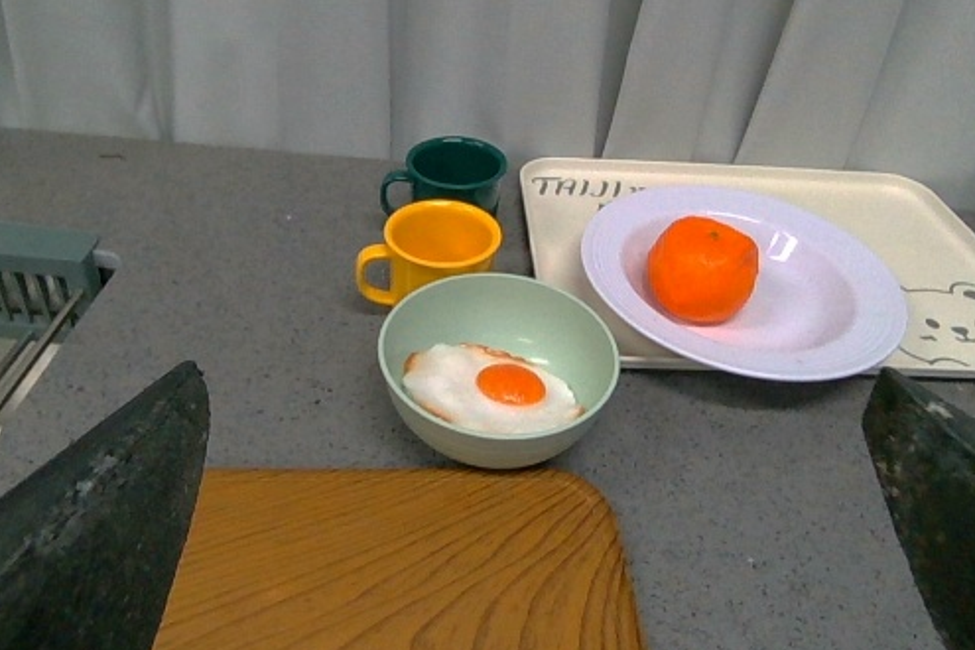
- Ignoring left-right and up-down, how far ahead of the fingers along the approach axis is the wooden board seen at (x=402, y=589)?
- 6.1in
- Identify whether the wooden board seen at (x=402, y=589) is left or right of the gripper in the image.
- Left
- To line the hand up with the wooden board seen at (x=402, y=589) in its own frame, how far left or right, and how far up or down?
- Left 1.4in / down 9.8in
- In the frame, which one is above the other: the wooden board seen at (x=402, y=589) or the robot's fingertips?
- The robot's fingertips
